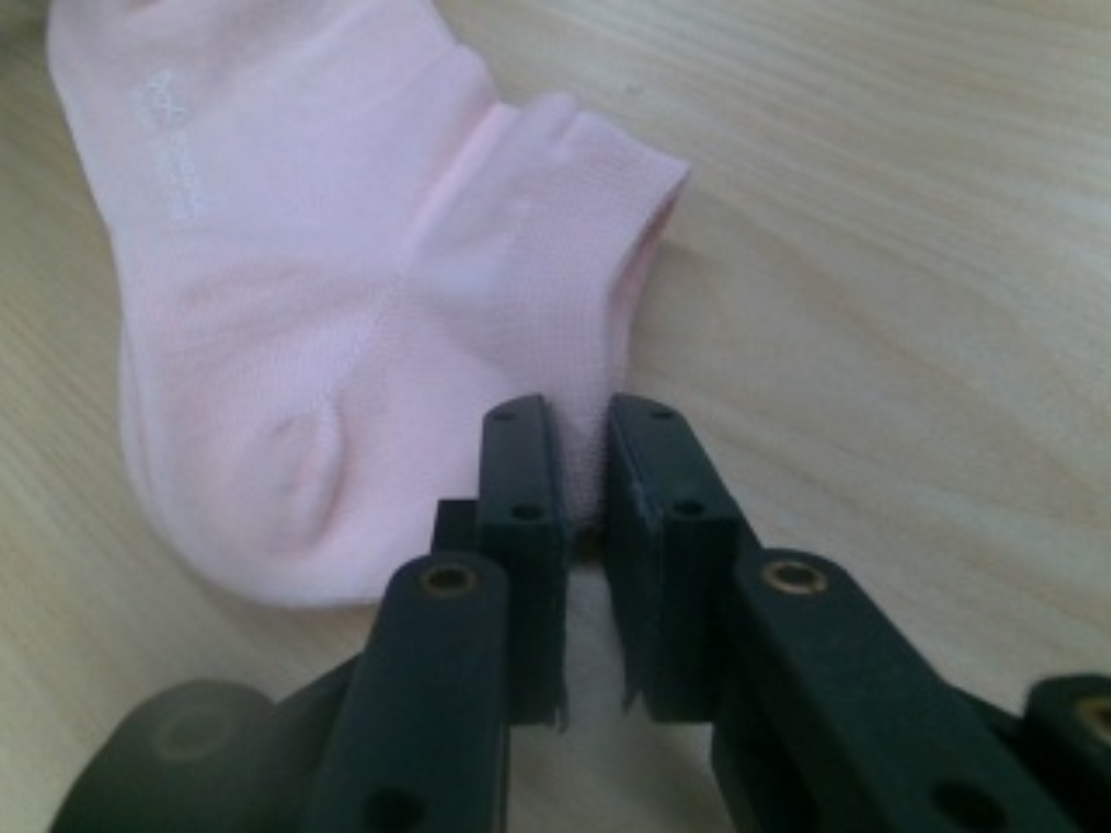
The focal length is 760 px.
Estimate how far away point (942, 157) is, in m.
0.141
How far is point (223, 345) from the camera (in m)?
0.121
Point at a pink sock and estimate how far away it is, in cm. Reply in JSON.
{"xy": [383, 234], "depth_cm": 13.2}
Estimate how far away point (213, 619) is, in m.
0.111
